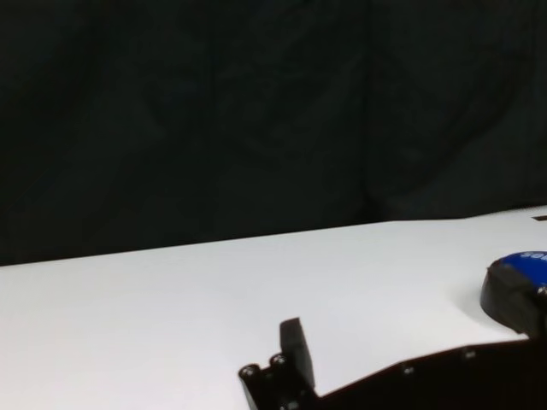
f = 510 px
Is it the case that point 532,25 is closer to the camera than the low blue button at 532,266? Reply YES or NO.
NO
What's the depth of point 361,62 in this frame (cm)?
53.5 centimeters
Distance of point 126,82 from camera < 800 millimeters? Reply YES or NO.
YES
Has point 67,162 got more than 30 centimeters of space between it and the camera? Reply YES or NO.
YES
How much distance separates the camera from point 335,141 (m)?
0.551 meters
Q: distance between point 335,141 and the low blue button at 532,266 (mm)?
251 millimeters
